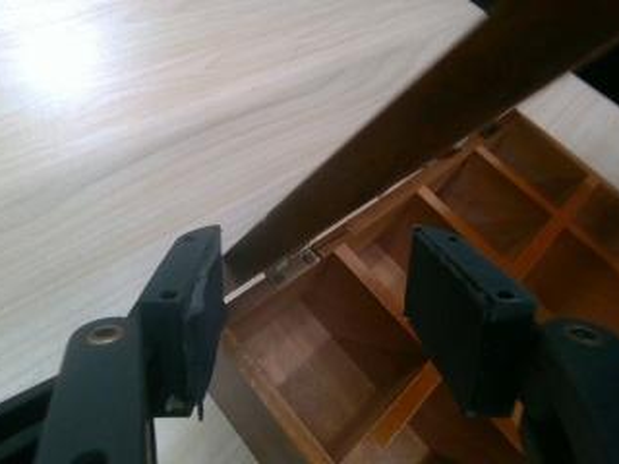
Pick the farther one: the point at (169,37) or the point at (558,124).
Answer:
the point at (558,124)
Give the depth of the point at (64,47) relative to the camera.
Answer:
approx. 26.4cm
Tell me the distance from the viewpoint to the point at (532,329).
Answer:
approx. 7.1cm
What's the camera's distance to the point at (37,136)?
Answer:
approx. 22.0cm
